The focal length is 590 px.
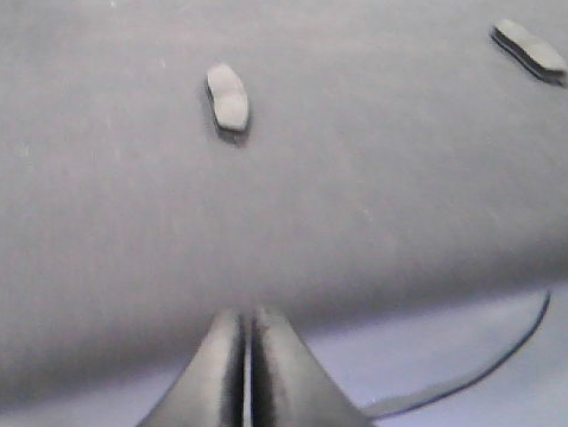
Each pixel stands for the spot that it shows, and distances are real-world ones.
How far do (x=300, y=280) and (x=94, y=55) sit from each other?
33.3cm

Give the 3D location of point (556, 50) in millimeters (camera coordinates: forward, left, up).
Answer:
(629, -281, 169)

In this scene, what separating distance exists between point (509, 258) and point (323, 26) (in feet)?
1.07

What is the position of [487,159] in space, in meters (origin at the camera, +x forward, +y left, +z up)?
(0.509, -0.171, 0.045)

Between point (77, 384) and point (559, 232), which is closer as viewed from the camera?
point (77, 384)

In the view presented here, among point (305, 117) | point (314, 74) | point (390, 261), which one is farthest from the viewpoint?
point (314, 74)

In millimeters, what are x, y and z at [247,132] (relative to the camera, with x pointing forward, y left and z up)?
(515, 32, 71)

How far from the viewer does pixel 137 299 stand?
1.307 ft

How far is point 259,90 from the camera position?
55.7cm

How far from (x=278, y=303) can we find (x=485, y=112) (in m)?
0.28

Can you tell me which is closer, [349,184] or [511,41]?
[349,184]

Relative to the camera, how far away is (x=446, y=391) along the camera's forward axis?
1.10 metres

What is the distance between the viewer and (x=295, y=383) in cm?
8.7

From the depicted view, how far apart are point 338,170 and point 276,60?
0.545 feet

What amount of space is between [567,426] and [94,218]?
1.00m

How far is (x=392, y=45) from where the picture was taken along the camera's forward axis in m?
0.62

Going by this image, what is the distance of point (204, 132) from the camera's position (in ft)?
1.68

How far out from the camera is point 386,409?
1033 mm

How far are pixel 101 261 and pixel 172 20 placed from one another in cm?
33.0

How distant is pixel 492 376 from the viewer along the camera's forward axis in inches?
44.60

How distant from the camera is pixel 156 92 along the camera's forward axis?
548mm

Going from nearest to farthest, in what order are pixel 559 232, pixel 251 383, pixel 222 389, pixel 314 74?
1. pixel 222 389
2. pixel 251 383
3. pixel 559 232
4. pixel 314 74

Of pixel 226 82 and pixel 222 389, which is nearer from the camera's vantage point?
pixel 222 389
